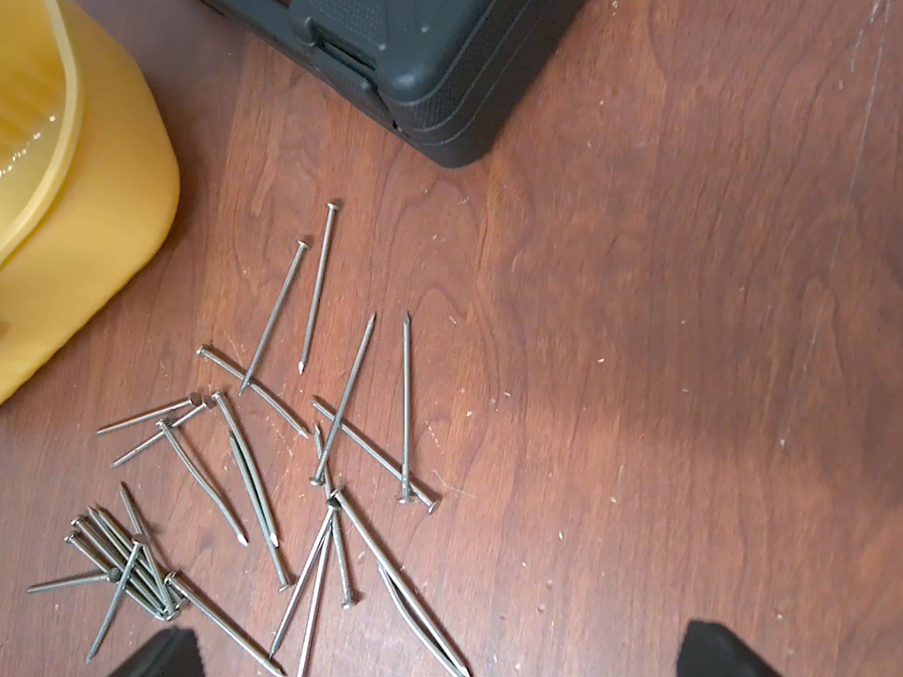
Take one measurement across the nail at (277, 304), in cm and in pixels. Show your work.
True size ~ 7.2 cm
Opposite edges: (242, 393), (304, 241)
Size in pixels = sqrt((304 - 242)**2 + (393 - 241)**2) = 164 px
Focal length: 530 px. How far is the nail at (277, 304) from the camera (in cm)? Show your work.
Depth = focal length * true size / size in pixels = 530 * 7.2 / 164 = 23.3 cm
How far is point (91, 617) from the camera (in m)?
0.276
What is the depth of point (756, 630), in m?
0.174
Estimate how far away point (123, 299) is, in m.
0.287
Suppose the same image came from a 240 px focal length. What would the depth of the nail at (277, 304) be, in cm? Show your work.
Depth = focal length * true size / size in pixels = 240 * 7.2 / 164 = 10.5 cm
